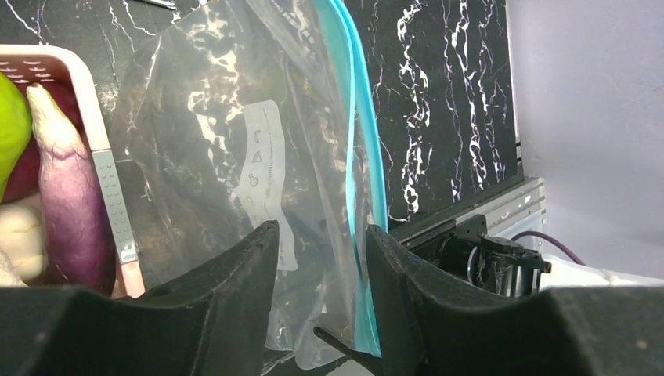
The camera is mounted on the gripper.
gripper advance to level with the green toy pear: 63 mm
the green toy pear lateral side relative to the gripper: left
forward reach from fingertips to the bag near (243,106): 214 mm
